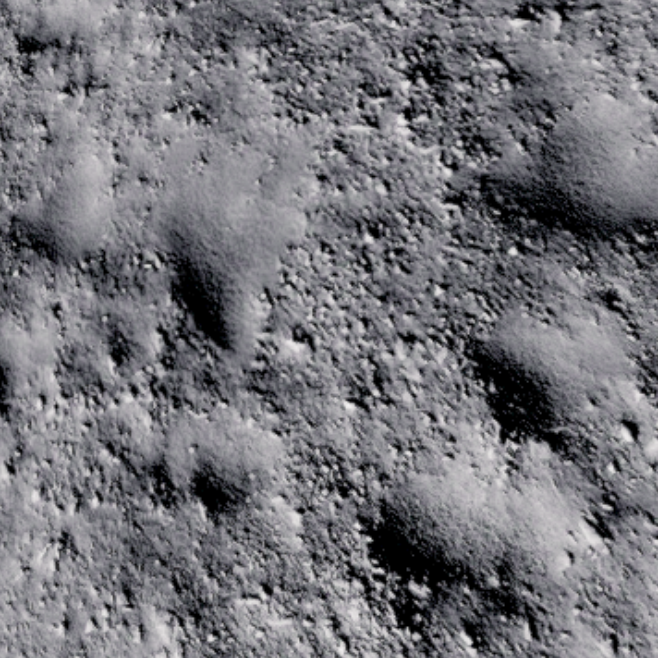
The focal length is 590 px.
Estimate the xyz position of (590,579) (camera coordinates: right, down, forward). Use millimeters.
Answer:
(1304, 1227, 2871)

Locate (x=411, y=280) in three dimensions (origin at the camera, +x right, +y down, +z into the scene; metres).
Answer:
(0.54, -0.32, 3.70)

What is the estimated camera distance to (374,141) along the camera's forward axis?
4.09m

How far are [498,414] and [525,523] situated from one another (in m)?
0.58

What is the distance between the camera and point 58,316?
5.01 meters

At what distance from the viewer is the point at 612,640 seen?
278cm

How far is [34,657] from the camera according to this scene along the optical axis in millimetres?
4348

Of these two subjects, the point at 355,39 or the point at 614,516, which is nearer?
the point at 614,516

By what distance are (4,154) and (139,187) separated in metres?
1.75

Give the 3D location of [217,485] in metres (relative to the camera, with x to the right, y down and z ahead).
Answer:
(-0.68, 0.98, 4.02)

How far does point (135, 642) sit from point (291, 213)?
2.90 m

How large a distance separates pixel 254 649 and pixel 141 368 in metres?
2.00

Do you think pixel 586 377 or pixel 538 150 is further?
pixel 538 150

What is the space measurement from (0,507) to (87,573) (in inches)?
38.4

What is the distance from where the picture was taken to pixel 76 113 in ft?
18.1

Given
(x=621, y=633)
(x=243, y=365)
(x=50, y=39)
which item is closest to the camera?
(x=621, y=633)

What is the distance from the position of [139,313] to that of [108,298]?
36cm

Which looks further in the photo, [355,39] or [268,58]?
[268,58]

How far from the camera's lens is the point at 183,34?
17.0 ft

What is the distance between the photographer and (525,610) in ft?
9.80

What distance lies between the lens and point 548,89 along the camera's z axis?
3595 millimetres

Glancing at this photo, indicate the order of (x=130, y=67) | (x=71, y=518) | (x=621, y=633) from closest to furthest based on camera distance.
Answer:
(x=621, y=633)
(x=71, y=518)
(x=130, y=67)

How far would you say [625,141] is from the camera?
3297 mm
